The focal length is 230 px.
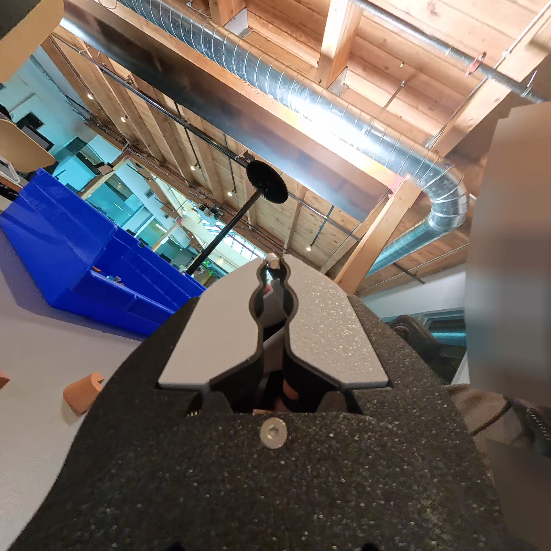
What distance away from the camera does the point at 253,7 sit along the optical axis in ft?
7.71

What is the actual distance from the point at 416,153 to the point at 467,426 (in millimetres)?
2068

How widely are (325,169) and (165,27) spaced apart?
1989 mm

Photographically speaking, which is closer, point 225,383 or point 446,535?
point 446,535

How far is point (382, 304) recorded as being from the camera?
4544mm

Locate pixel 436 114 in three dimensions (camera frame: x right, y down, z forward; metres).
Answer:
(1.474, -1.479, 2.122)

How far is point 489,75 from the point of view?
4.429 ft

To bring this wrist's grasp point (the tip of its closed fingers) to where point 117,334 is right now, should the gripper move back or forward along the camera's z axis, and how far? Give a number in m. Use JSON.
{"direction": "forward", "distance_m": 0.139}

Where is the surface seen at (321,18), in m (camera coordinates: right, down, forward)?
(0.411, -2.306, 2.076)

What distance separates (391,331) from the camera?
7.8 cm

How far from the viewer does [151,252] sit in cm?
51.6

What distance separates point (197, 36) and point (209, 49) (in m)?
0.14

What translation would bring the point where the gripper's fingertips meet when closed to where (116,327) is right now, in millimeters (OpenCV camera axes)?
(-207, 77, 158)

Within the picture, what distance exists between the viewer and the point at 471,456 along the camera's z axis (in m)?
0.05

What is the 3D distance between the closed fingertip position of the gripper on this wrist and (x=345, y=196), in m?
2.48

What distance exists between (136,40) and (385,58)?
9.301 ft

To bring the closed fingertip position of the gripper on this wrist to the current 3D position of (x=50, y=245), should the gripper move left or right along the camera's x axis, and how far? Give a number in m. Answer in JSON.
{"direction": "left", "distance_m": 0.266}

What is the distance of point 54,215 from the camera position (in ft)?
0.98

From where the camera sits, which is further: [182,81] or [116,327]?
[182,81]

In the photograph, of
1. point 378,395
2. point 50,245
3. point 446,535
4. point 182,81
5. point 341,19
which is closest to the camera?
point 446,535

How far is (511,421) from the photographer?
22.6 cm

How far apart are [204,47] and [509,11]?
2237 mm

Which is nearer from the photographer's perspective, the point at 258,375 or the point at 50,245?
the point at 258,375

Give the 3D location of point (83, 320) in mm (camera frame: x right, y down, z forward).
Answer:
(-214, 50, 259)

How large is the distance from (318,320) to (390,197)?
8.217 ft

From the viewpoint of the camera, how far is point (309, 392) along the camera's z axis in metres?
0.07

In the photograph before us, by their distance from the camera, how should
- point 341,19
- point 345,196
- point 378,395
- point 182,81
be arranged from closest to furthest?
point 378,395, point 341,19, point 345,196, point 182,81
